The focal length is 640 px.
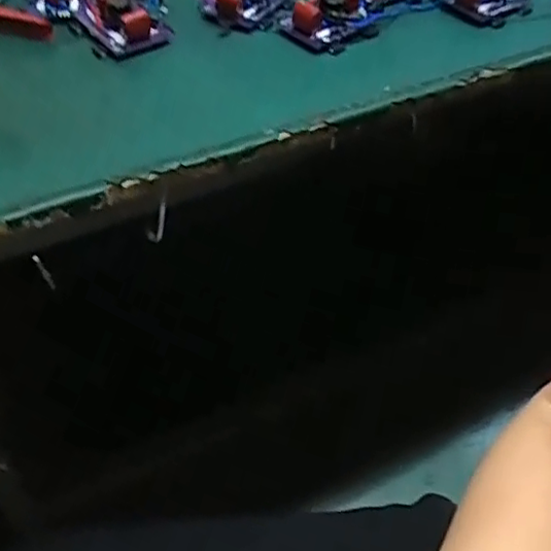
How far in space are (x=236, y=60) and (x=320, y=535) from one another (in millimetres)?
465

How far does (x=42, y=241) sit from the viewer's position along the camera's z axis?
1.688 feet

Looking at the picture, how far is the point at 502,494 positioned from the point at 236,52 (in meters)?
0.500

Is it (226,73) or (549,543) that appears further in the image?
(226,73)

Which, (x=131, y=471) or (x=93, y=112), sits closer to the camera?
(x=93, y=112)

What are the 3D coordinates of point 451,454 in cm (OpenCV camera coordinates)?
(31.0, 31.6, 114.6)

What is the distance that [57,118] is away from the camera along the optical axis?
623 millimetres

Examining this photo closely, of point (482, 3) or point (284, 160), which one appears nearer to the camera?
point (284, 160)

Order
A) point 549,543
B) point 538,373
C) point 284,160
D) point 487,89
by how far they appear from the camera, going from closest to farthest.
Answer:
point 549,543 < point 284,160 < point 487,89 < point 538,373

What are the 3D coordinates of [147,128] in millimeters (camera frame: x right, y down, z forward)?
(-131, -151, 653)

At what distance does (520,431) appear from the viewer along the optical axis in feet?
1.221

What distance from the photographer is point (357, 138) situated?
1.990 ft

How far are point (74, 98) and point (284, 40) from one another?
0.220m

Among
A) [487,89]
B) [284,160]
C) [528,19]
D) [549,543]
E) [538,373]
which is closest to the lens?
[549,543]

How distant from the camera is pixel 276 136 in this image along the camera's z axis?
0.562m

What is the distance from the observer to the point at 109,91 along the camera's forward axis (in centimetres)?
63.8

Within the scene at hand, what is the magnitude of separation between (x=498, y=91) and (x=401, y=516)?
437mm

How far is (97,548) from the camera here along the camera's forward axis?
1.591 ft

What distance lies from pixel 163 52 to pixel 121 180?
211mm

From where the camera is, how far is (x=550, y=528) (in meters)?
0.334

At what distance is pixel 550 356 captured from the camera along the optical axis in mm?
1030

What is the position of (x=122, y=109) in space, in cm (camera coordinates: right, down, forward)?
(-15.5, -16.7, 64.4)

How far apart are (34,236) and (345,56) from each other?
1.202 ft
